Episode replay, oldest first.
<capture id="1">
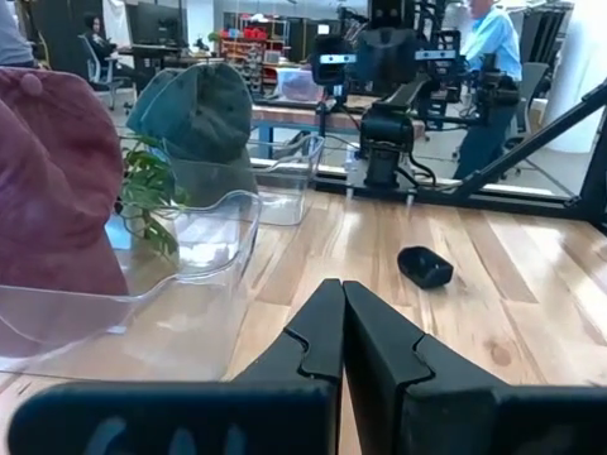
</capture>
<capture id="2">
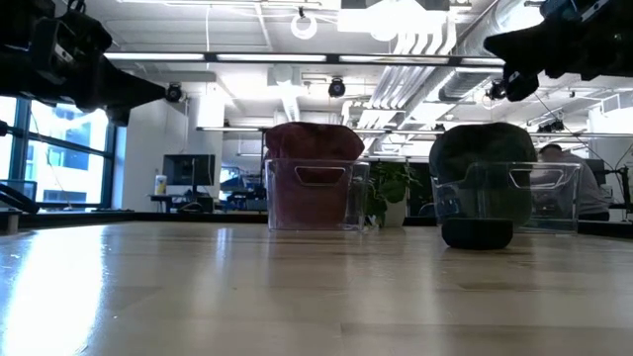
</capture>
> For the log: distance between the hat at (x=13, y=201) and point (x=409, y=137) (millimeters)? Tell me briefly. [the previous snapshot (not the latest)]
Looks like 585 mm.
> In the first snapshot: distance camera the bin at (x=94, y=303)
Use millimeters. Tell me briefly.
314 mm or so.
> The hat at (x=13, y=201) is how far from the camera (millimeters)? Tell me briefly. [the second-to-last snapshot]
Roughly 273 mm.
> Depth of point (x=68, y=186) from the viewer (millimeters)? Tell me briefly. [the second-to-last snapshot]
It's roughly 315 mm from the lens.
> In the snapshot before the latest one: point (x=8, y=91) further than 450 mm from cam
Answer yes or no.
no
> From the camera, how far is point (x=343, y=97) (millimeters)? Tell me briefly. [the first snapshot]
Roughly 590 mm.
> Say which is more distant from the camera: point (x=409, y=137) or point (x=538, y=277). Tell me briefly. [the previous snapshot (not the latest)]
Point (x=409, y=137).
